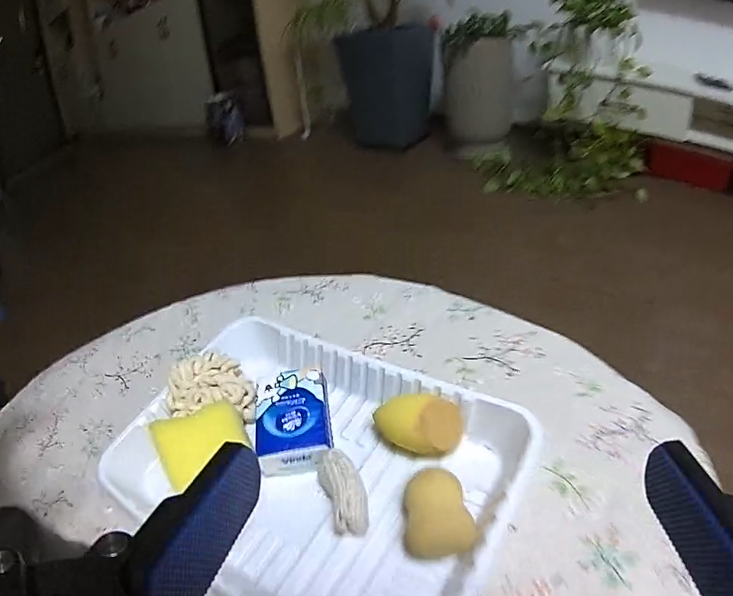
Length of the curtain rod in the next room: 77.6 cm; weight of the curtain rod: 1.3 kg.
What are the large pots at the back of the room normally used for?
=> Holding growing plants
Is the spot at pixel (x=212, y=381) more in the foreground than the yellow sponge at pixel (x=198, y=438)? Write 1 for yes and 0 for no.
=> 0
What's the camera depth reading for the blue tissue pack at pixel (x=292, y=419)? Round it. Answer in a sentence.
=> The camera is 12 inches from the blue tissue pack at pixel (x=292, y=419).
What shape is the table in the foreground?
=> The table has a rounded edge and looks circular.
which one closer to camera, pixel (x=479, y=258) or pixel (x=128, y=573)? Tell me briefly.
=> Should be pixel (x=128, y=573).
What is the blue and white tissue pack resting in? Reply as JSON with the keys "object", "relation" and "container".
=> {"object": "blue and white tissue pack", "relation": "in", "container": "white tray"}
Find the depth of the white tray at pixel (x=511, y=430). Round it. Tell me briefly.
=> Looks like 11 inches.
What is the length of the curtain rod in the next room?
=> The curtain rod in the next room is 77.6 cm long.
